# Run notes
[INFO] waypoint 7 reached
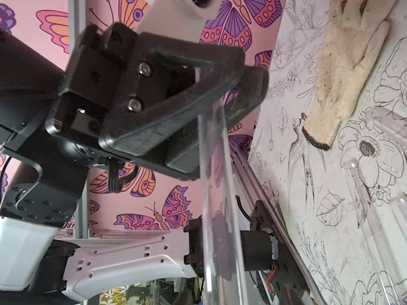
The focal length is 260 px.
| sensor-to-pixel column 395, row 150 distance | 23.4 cm |
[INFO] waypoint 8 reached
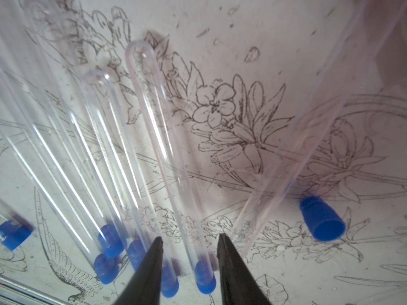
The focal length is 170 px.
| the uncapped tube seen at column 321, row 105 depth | 8.6 cm |
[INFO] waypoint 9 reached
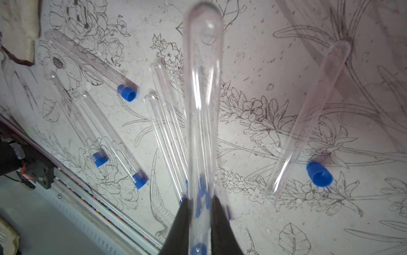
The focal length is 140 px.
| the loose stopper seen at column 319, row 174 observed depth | 12.7 cm |
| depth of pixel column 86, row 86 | 21.7 cm |
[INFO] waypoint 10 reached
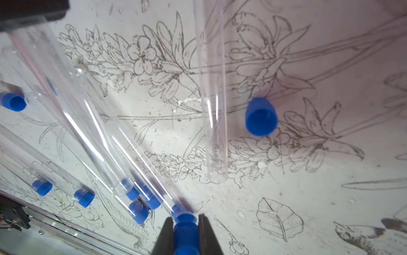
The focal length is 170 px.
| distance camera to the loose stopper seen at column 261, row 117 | 8.9 cm |
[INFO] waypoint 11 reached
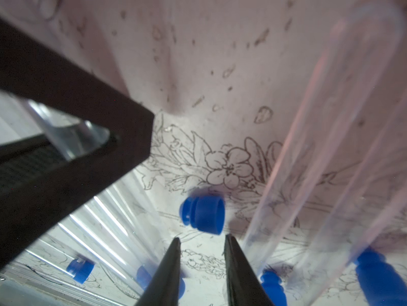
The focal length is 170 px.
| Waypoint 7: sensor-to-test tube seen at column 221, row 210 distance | 10.2 cm |
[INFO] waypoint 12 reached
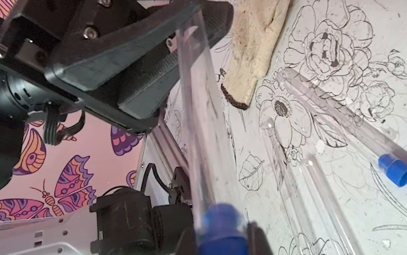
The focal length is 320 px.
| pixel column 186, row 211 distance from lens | 51.4 cm |
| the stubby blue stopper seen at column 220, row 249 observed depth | 9.0 cm |
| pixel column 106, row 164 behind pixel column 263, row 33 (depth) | 44.1 cm |
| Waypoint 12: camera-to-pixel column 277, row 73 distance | 35.3 cm |
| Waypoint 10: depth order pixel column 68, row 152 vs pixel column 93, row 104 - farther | pixel column 68, row 152 |
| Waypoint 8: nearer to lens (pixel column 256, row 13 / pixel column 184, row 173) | pixel column 256, row 13 |
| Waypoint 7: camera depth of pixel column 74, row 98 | 15.6 cm |
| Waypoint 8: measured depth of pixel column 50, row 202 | 12.3 cm |
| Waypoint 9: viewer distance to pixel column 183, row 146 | 18.5 cm |
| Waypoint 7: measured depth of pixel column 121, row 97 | 15.0 cm |
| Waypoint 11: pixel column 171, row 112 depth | 6.7 cm |
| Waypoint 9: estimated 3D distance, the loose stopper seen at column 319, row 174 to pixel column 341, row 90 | 7.1 cm |
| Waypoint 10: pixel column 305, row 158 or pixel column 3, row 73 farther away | pixel column 3, row 73 |
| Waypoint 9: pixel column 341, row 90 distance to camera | 12.2 cm |
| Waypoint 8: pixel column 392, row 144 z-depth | 9.3 cm |
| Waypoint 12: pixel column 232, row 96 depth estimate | 43.5 cm |
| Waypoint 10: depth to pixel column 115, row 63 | 11.4 cm |
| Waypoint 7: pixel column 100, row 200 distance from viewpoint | 74.5 cm |
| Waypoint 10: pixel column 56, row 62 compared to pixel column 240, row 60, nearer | pixel column 240, row 60 |
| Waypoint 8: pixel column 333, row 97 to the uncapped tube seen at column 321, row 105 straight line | 0.5 cm |
